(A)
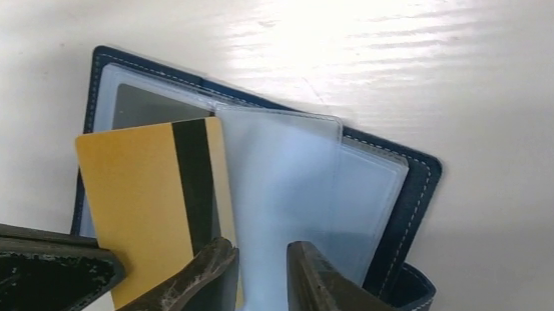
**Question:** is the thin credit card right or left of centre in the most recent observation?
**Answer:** left

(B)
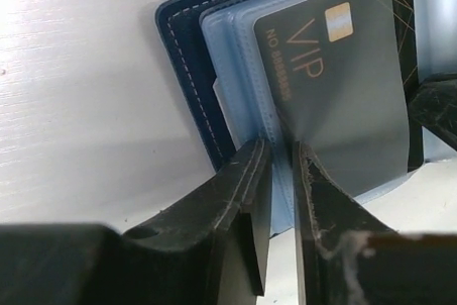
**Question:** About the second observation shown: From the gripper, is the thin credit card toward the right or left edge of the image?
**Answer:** right

